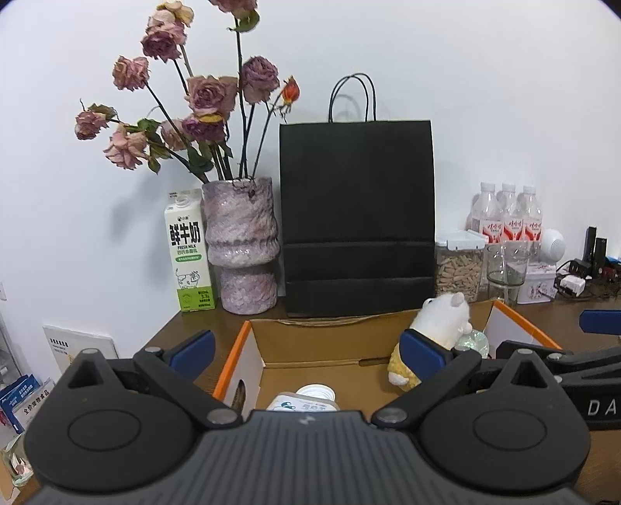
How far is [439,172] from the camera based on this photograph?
530 mm

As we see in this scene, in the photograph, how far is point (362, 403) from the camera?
0.919ft

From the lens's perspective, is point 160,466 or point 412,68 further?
point 412,68

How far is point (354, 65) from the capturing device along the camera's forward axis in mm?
484

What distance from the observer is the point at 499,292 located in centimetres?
44.6

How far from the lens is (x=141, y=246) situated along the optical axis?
62.1cm

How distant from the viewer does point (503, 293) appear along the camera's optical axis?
0.443 metres

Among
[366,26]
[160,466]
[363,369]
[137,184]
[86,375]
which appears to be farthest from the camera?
[137,184]

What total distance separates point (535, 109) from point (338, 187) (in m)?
0.550

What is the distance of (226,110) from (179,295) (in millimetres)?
351

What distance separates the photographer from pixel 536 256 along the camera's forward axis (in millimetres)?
502

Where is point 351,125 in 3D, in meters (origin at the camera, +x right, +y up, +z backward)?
(0.068, 0.215, -0.427)

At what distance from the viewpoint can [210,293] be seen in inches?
21.07

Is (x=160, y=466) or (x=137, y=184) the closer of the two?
(x=160, y=466)

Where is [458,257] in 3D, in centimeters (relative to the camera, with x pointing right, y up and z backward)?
(26.2, 0.4, -46.1)

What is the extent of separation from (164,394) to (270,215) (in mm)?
441

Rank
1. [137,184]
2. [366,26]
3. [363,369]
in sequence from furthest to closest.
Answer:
[137,184]
[366,26]
[363,369]

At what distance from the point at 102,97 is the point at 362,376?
85.1cm

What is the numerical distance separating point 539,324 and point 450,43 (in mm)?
594

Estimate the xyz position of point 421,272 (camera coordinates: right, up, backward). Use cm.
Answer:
(19.2, -2.1, -46.8)

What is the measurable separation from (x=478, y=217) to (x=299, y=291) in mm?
383

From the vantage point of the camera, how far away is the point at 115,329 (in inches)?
27.45

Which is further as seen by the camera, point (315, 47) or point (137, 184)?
point (137, 184)
